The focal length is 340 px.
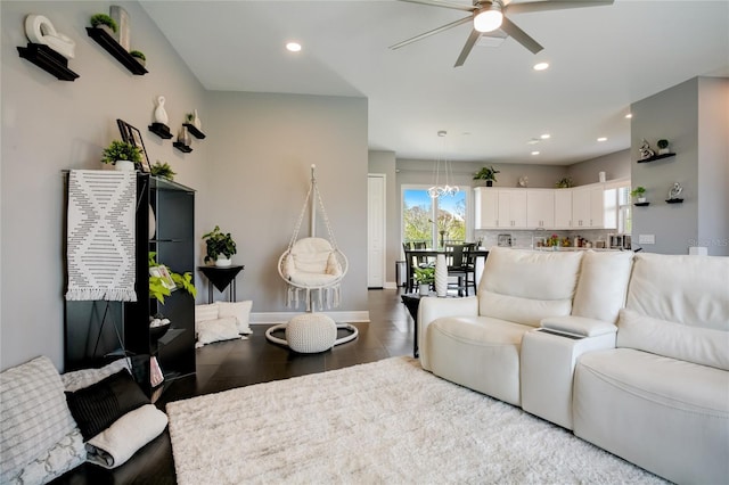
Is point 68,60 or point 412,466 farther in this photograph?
point 68,60

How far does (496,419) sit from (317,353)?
1.66m

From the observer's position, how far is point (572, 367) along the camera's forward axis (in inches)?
68.2

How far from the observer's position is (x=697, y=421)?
4.27ft

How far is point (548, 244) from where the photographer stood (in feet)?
26.5

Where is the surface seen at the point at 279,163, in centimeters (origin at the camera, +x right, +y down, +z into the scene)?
(-106, -99, 425)

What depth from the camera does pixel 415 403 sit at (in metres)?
2.09

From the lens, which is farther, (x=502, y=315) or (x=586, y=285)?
(x=502, y=315)

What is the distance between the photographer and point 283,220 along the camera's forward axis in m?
4.26

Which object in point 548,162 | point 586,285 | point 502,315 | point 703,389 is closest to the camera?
point 703,389

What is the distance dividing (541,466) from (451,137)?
5.57 metres

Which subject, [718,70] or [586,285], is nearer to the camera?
[586,285]

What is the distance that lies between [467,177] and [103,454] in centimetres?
802

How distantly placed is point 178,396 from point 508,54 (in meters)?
4.00

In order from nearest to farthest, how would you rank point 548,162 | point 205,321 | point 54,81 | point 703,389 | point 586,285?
point 703,389
point 54,81
point 586,285
point 205,321
point 548,162

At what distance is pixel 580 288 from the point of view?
219cm

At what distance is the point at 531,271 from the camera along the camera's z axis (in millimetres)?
2498

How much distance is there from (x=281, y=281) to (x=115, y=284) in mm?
2388

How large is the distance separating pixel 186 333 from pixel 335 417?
1.58 meters

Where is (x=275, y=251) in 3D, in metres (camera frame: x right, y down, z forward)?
(-1.11, 0.11, 4.24)

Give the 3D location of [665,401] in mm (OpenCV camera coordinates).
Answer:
(1234, 651, 1393)

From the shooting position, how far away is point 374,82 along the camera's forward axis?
3.95 metres

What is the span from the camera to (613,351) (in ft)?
5.91
